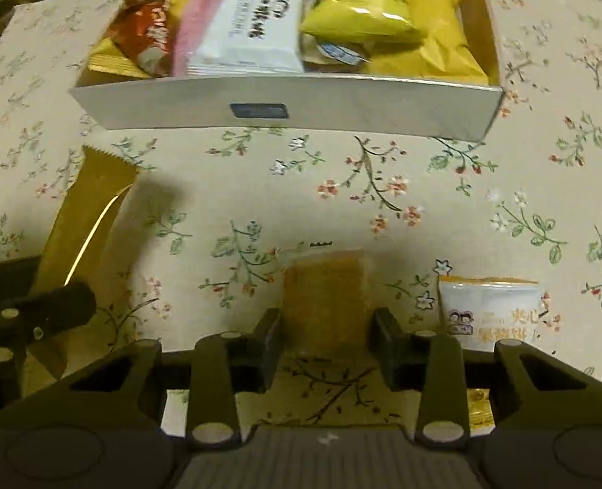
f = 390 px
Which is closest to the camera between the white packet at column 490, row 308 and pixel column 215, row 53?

The white packet at column 490, row 308

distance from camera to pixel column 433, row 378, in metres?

~0.073 metres

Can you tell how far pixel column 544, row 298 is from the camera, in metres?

~0.166 metres

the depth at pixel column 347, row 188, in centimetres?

~20.0 centimetres

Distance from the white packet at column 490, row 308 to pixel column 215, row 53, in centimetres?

~18.4 centimetres

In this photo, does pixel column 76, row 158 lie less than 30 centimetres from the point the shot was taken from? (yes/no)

Yes

